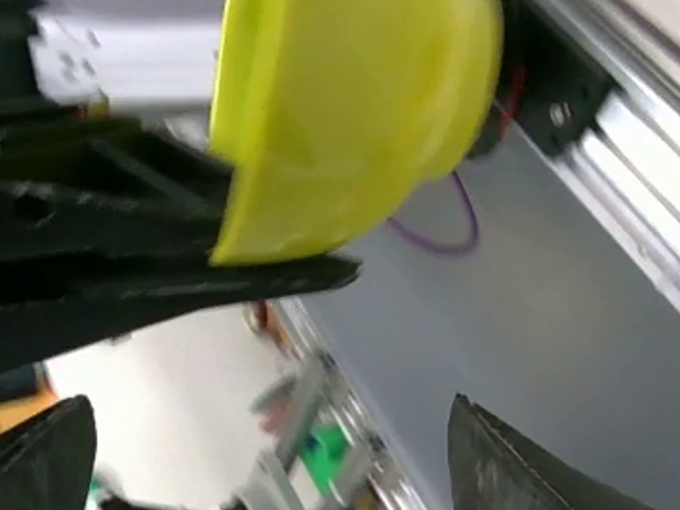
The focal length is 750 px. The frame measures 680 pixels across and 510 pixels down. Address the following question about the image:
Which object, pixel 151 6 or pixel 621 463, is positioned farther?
pixel 151 6

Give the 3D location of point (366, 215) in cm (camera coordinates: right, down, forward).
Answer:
(0.6, -0.9, 17.8)

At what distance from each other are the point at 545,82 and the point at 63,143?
397 mm

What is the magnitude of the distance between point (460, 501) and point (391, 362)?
65.9 centimetres

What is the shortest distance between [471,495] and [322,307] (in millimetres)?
773

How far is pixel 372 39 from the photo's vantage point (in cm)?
15.2

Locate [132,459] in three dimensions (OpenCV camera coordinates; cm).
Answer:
(-63.9, 62.9, 222.1)

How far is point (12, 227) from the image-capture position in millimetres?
170

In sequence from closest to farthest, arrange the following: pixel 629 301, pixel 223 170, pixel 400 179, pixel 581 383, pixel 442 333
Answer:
pixel 400 179 → pixel 223 170 → pixel 629 301 → pixel 581 383 → pixel 442 333

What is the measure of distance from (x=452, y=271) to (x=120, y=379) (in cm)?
195.6

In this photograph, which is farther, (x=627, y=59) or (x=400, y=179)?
(x=627, y=59)

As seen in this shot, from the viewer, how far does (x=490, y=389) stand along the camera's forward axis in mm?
653

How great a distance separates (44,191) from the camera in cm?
17.3

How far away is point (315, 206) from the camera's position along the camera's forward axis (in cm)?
16.6

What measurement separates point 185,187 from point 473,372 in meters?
0.495

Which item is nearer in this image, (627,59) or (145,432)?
(627,59)

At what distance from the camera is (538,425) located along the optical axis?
611mm

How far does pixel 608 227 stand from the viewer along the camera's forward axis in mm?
510

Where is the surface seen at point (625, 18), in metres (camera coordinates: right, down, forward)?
(0.170, -0.141, 0.470)

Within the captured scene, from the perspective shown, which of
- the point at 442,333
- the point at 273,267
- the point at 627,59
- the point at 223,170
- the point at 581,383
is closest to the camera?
the point at 273,267

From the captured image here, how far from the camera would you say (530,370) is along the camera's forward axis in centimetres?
60.4

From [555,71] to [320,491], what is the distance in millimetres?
675

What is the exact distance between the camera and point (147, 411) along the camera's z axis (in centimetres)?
233.1
